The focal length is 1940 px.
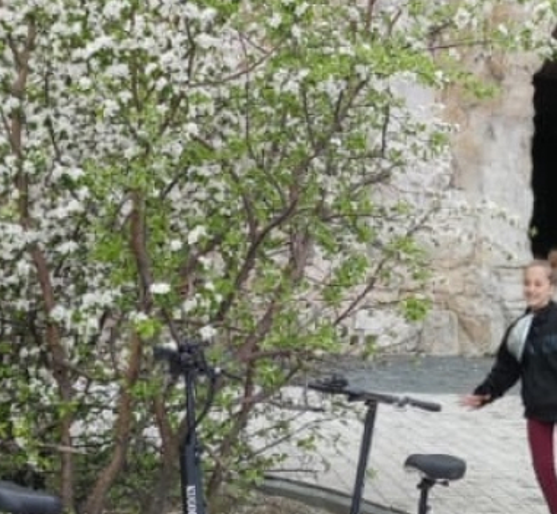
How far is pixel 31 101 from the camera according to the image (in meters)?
9.27

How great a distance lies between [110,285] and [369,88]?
1.57 m

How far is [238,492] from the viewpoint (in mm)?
10448

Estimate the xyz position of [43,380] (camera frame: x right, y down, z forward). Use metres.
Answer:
(-1.19, 0.62, 9.79)

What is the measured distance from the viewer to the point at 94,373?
9.59m

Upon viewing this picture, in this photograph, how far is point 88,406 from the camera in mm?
9863

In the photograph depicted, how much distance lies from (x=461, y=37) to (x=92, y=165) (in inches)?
91.3

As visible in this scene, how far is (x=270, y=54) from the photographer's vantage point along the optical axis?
371 inches

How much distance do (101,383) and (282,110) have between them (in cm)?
166

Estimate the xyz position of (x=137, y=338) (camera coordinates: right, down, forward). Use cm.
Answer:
(-67, 39, 930)

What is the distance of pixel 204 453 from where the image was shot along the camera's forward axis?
32.7ft

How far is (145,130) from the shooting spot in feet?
29.0

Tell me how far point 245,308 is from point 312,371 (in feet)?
1.85

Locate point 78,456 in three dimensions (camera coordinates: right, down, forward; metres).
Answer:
(-1.05, 1.05, 10.22)

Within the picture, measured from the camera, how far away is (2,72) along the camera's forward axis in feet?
29.5

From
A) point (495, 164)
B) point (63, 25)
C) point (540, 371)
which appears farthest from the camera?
point (495, 164)

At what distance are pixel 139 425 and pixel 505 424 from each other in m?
8.36

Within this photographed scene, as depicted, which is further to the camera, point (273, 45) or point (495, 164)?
point (495, 164)

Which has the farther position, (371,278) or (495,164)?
(495,164)

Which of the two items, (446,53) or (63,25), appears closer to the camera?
(63,25)

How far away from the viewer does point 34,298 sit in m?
9.86

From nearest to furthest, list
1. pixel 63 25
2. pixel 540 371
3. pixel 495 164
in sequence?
pixel 63 25, pixel 540 371, pixel 495 164

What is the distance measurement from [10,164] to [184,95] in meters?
0.90
